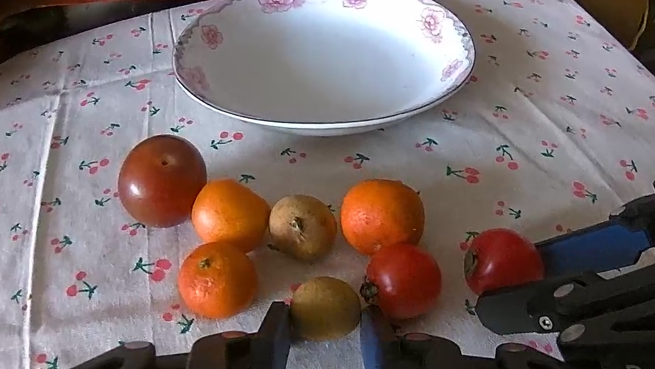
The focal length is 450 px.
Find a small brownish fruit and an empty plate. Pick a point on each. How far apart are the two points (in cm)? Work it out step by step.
Small brownish fruit: at (324, 307), depth ≈ 14.6 cm
Empty plate: at (323, 60), depth ≈ 28.1 cm
Gap in the image plane ≈ 13.1 cm
Depth gap = 28.1 - 14.6 = 13.5 cm
Total distance = √(gap in the image plane² + depth gap²) = √(13.1² + 13.5²) = 18.8 cm
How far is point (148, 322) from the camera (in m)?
0.169
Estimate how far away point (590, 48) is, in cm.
30.0
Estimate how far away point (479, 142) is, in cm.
23.5
